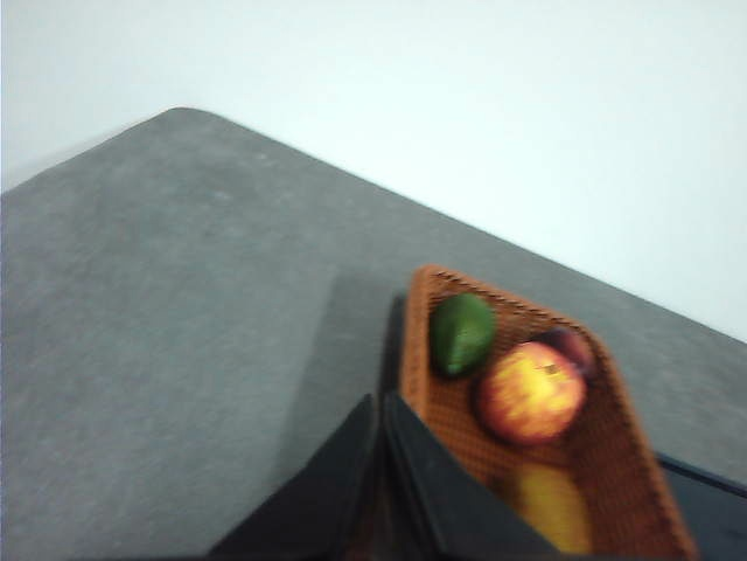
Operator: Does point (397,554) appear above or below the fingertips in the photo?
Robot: Below
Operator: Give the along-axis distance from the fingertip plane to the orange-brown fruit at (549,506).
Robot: ~5.5 in
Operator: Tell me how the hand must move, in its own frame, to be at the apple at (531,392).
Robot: Right by 4.1 in, down by 5.1 in and forward by 8.4 in
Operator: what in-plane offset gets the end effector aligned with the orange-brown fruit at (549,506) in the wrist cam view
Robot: Right by 3.8 in and down by 6.3 in
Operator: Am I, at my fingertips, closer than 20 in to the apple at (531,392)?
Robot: Yes
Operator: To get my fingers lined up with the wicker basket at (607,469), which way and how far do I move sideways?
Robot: Right by 6.5 in
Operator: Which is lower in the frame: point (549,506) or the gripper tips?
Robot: Point (549,506)
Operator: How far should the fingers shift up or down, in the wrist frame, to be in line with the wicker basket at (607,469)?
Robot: Down by 7.7 in
